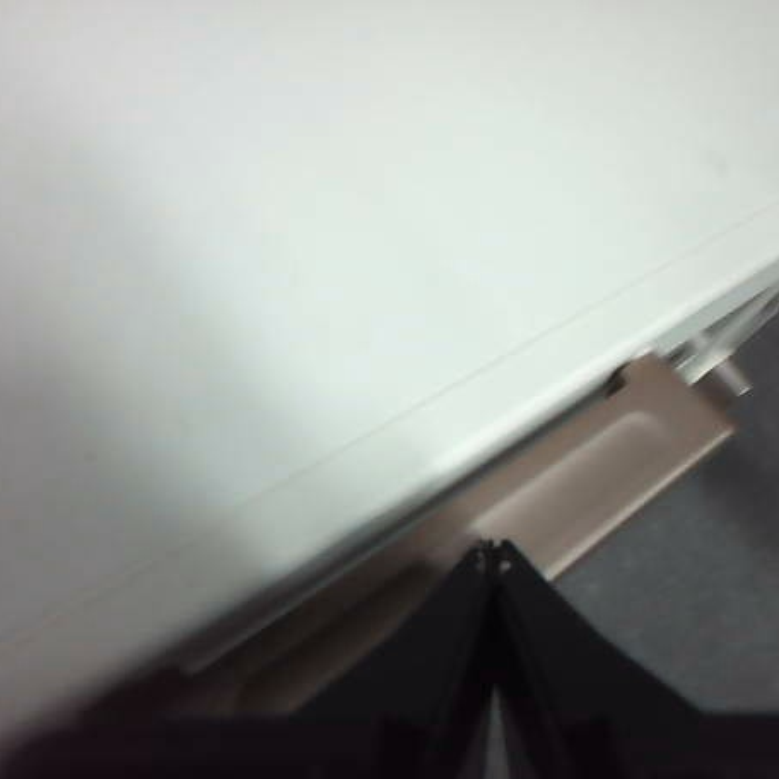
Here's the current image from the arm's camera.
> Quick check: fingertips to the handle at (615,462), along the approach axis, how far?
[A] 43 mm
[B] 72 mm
A
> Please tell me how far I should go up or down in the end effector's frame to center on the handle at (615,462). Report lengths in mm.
up by 4 mm
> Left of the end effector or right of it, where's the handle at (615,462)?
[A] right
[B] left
A
